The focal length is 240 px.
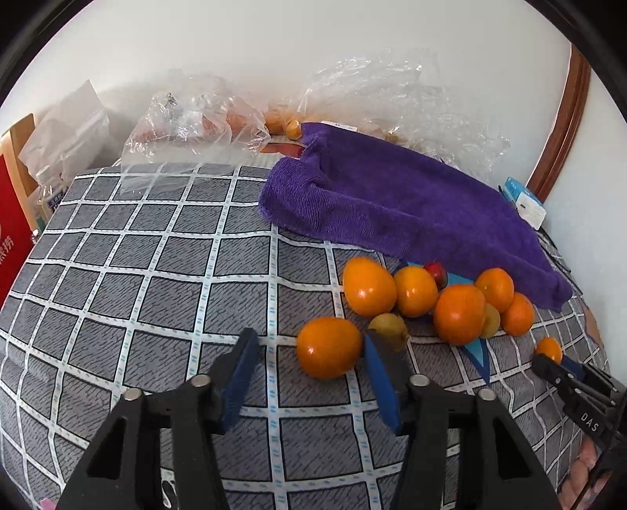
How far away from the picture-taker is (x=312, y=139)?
0.243 m

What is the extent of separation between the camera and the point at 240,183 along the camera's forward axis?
0.210 meters

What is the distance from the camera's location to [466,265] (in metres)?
0.182

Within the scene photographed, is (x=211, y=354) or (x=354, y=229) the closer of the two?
(x=211, y=354)

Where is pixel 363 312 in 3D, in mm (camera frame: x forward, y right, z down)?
(136, 31, 23)

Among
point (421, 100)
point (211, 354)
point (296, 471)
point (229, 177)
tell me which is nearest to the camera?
point (296, 471)

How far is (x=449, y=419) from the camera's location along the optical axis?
59mm

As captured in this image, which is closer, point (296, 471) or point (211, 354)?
point (296, 471)

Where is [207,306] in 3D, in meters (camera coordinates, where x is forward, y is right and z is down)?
(0.129, -0.059, 0.020)

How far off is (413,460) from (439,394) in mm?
30

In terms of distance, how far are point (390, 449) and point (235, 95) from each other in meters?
0.404

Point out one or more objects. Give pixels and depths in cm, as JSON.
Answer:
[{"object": "greenish fruit", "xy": [387, 327], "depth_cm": 12.4}]

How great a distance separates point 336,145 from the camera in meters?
0.280

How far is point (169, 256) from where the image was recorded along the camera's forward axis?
0.482ft

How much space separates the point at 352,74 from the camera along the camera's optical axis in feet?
0.955

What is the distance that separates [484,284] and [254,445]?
19.6cm

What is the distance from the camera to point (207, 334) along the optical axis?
0.119 metres

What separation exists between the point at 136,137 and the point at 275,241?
0.714 ft
